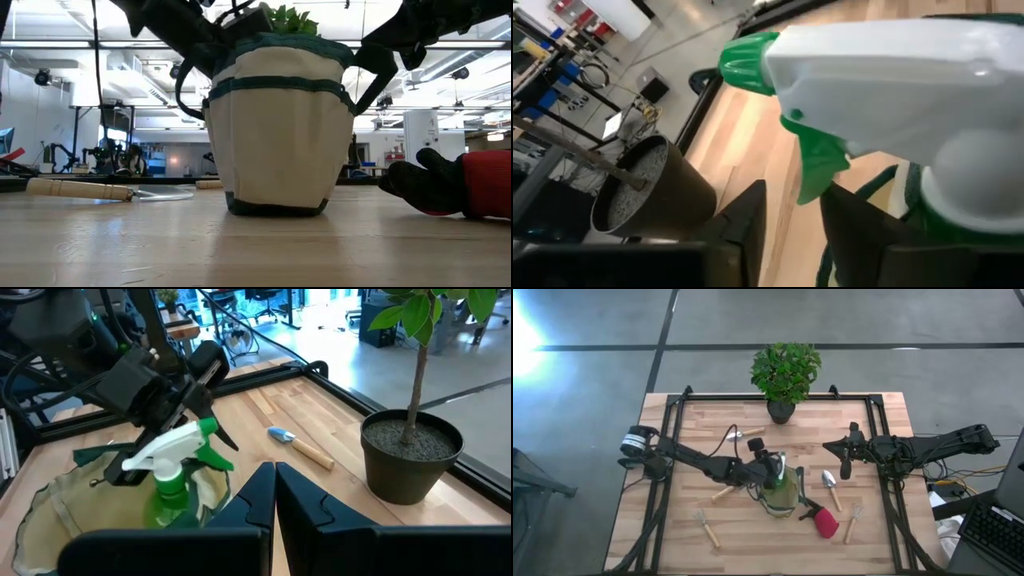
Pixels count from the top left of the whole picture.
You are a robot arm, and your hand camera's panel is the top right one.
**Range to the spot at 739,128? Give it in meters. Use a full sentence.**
Seen from the camera, the spot at 739,128 lies at a depth of 0.393 meters.

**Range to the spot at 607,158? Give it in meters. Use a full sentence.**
Seen from the camera, the spot at 607,158 lies at a depth of 2.868 meters.

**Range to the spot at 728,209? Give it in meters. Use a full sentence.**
Seen from the camera, the spot at 728,209 lies at a depth of 0.078 meters.

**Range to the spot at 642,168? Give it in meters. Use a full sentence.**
Seen from the camera, the spot at 642,168 lies at a depth of 0.312 meters.

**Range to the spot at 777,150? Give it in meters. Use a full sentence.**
Seen from the camera, the spot at 777,150 lies at a depth of 0.324 meters.

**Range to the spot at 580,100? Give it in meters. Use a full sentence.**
Seen from the camera, the spot at 580,100 lies at a depth of 4.225 meters.

